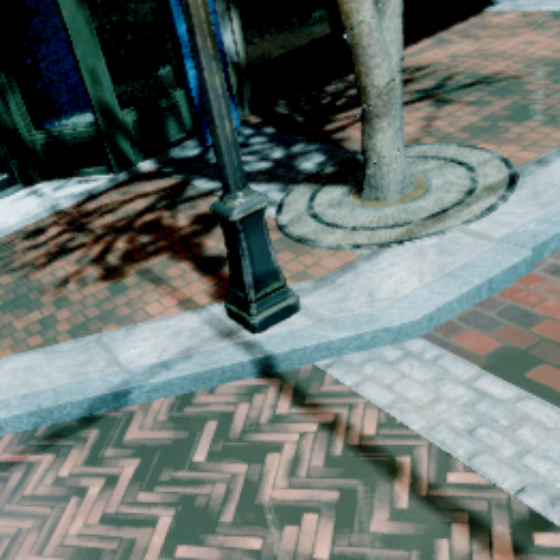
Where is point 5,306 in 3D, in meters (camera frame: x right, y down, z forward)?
(-2.44, 0.23, 5.80)

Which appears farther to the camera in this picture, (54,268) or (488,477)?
(54,268)

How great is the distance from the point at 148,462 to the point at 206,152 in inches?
188

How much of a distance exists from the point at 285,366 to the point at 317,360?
8.1 inches

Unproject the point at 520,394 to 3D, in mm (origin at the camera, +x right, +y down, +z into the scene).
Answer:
(1259, 645, 3907)

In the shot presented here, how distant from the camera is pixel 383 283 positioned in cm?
489

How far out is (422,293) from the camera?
467cm

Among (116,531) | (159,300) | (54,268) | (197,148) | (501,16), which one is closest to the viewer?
(116,531)

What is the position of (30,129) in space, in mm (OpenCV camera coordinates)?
(-2924, -1727, 8001)

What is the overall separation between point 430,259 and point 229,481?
2.23 metres

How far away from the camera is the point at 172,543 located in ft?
10.9

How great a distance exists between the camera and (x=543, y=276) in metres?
4.85

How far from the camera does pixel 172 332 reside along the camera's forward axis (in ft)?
15.9

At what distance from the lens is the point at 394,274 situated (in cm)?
496

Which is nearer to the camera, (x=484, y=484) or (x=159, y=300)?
(x=484, y=484)

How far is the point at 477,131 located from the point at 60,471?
488 centimetres

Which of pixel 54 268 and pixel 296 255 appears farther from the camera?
pixel 54 268

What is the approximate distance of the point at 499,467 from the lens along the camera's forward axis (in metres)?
3.47

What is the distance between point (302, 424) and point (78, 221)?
13.7ft

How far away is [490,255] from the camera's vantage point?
492 centimetres

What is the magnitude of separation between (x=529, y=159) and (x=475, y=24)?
4.35 meters

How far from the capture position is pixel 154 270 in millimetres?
5811

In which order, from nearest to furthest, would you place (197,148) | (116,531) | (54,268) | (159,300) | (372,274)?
(116,531), (372,274), (159,300), (54,268), (197,148)
